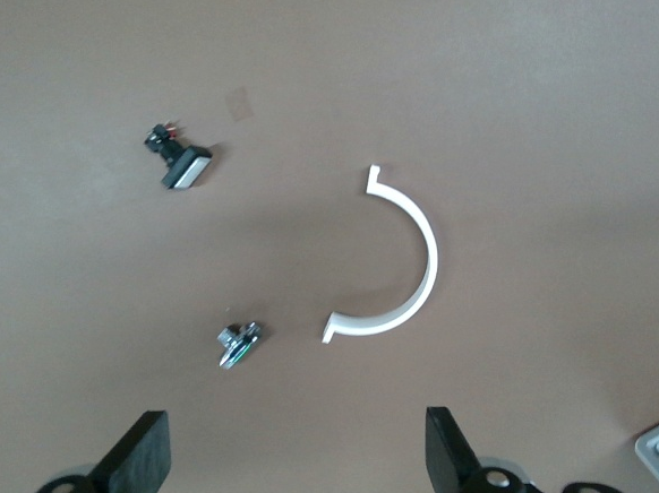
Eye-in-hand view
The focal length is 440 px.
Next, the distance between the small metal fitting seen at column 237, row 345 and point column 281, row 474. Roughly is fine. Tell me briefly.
That's roughly 19 centimetres.
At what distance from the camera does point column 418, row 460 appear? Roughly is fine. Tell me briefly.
I'd estimate 52 centimetres.
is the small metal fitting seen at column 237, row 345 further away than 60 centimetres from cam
No.
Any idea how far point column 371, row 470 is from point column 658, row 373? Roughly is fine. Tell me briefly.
Just about 34 centimetres.
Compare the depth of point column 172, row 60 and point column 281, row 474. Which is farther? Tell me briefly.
The more distant is point column 281, row 474.
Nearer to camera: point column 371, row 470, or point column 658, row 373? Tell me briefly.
Looks like point column 658, row 373.
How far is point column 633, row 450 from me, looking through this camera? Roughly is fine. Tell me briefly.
Close to 49 centimetres.
